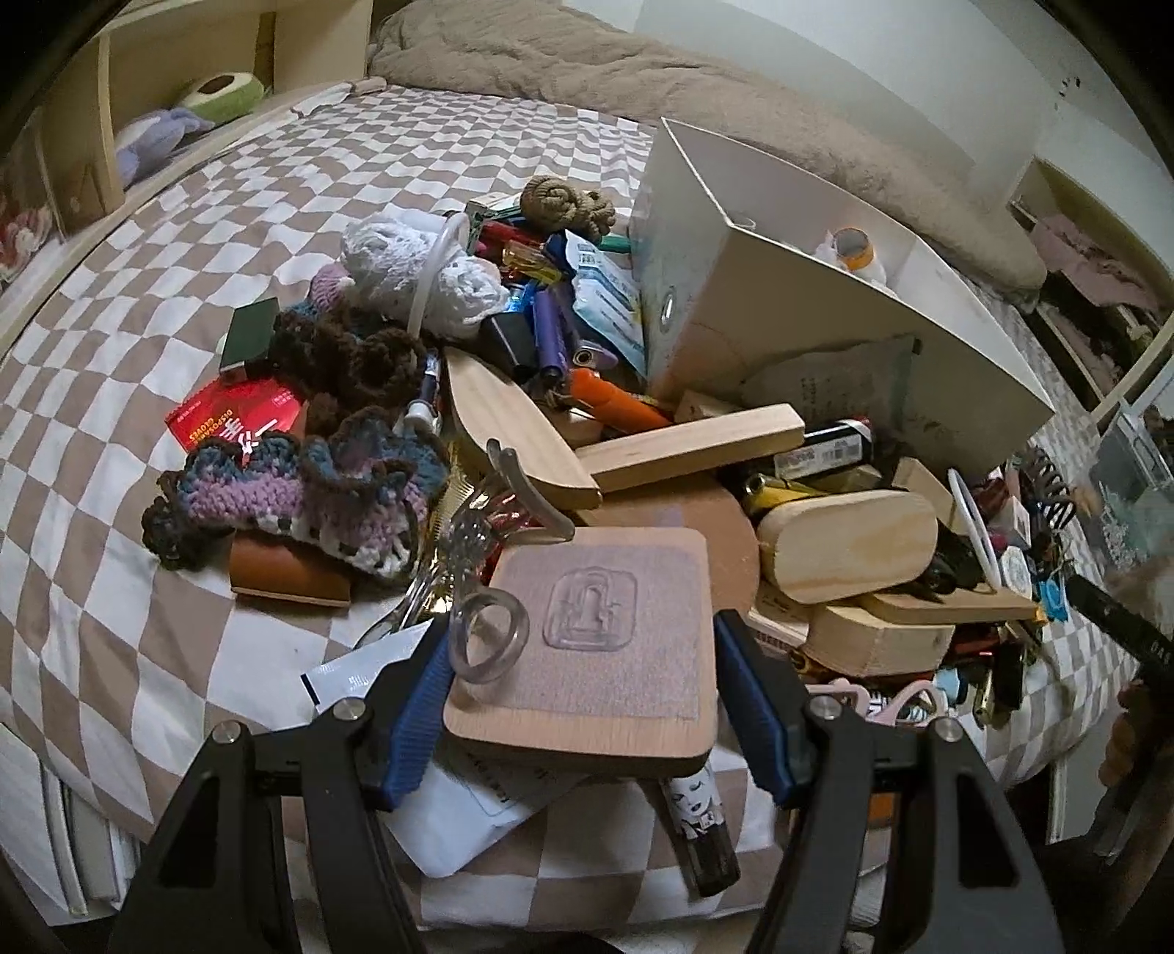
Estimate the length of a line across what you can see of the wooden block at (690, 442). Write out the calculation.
True span: about 2.1 cm
Edge pixels: (686, 422), (697, 472)
Span in the image = sqrt((697 - 686)^2 + (472 - 422)^2) = 51 px
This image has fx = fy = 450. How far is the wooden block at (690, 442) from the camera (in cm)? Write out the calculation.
Depth = focal length * true span / span in the image = 450 * 2.1 / 51 = 18.5 cm
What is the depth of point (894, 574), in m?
0.157
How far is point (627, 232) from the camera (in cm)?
36.5
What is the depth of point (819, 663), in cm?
16.6
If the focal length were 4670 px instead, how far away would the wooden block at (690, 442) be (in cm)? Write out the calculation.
Depth = focal length * true span / span in the image = 4670 * 2.1 / 51 = 192.3 cm
